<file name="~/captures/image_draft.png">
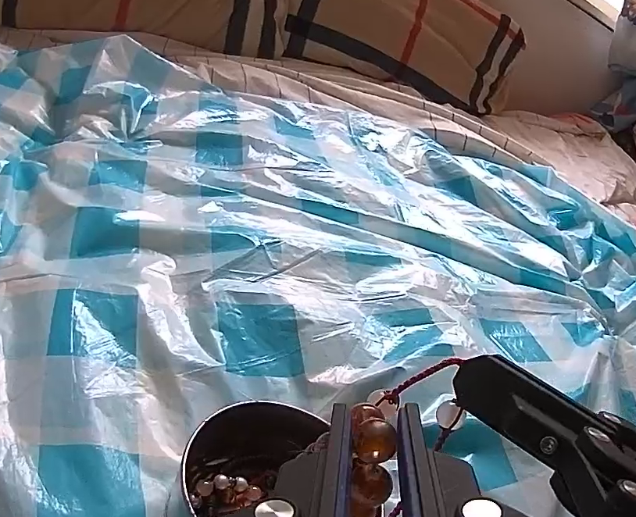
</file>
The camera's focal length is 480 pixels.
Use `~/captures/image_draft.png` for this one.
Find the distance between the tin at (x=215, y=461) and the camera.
21.9 centimetres

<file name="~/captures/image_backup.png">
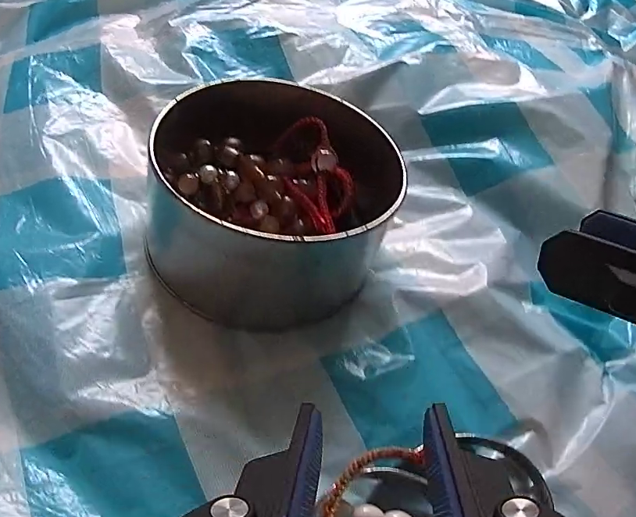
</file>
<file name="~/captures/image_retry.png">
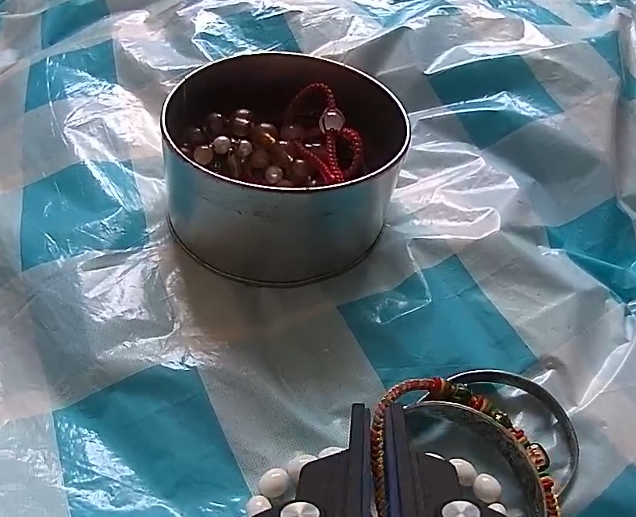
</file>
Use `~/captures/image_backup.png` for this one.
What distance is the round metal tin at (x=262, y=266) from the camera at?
15.1 centimetres

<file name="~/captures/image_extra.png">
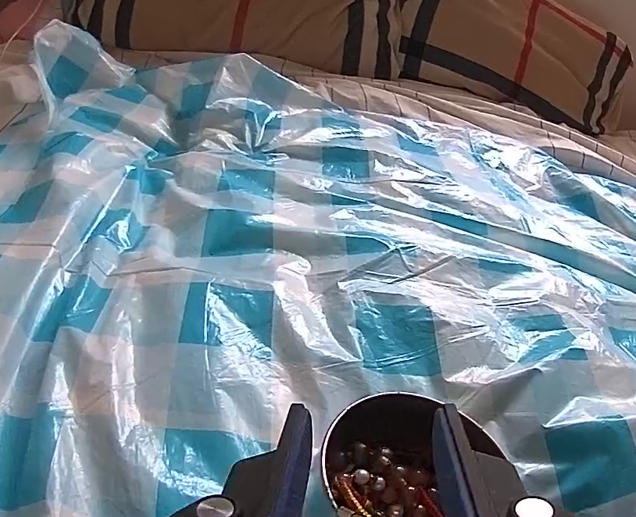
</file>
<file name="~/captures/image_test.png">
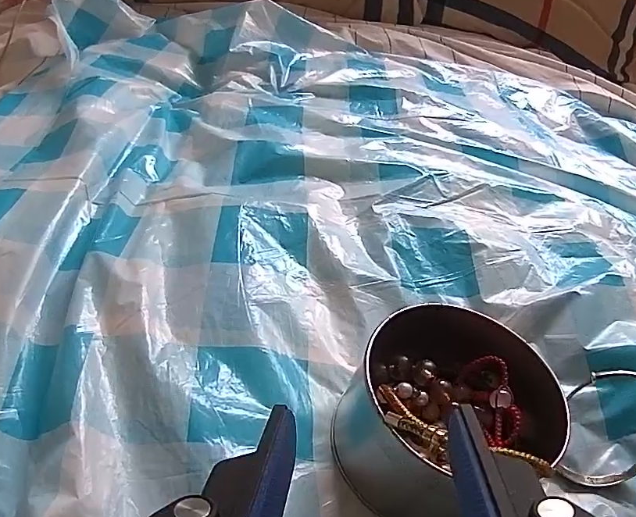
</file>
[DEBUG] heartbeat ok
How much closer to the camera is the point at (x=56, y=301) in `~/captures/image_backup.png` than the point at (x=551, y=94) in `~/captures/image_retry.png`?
8.1 centimetres

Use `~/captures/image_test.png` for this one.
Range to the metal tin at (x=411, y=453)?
15.7 centimetres

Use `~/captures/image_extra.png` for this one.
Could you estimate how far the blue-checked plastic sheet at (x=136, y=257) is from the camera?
34.1 centimetres

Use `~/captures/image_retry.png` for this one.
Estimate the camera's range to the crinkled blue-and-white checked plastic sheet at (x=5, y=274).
16.3 centimetres

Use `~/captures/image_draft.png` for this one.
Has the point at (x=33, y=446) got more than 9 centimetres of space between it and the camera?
yes

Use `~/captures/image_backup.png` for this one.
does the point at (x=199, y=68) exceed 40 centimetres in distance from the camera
no

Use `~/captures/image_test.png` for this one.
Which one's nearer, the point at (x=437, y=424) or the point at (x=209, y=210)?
the point at (x=437, y=424)

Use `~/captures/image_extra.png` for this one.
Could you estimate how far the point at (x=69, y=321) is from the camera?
26.1 centimetres

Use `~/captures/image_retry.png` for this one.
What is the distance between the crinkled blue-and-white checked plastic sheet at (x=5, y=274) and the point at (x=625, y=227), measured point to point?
28.2 centimetres

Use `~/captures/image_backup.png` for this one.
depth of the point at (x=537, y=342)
17.8 centimetres

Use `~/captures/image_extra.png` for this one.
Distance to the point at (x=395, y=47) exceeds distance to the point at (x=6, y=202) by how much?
49.4 centimetres

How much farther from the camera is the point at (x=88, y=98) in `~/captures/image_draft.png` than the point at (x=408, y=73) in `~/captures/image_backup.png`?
26.7 centimetres

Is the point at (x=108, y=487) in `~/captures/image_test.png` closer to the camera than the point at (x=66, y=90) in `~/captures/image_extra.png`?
yes

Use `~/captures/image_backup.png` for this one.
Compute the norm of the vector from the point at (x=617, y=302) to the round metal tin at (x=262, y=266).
10.4 centimetres

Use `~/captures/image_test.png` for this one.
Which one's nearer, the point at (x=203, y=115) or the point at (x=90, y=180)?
the point at (x=90, y=180)

